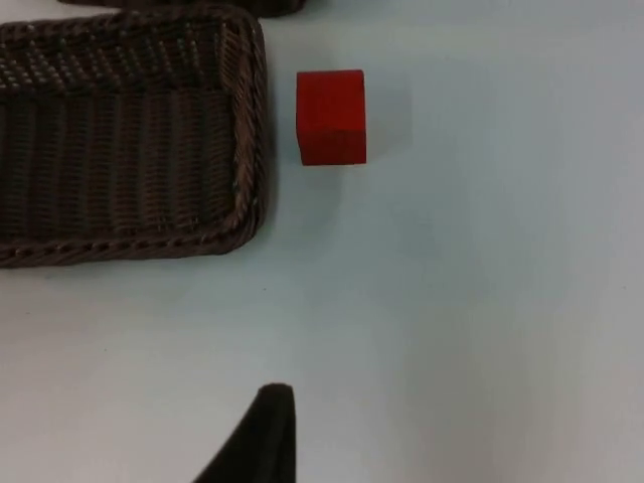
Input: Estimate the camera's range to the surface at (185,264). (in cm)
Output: approx. 43.7 cm
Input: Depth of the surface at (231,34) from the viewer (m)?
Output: approx. 0.441 m
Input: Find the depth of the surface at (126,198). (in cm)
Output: approx. 44.6 cm
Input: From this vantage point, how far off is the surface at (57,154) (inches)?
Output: approx. 18.3 in
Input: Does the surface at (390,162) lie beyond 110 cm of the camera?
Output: no
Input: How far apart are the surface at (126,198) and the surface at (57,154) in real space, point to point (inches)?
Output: approx. 2.7 in
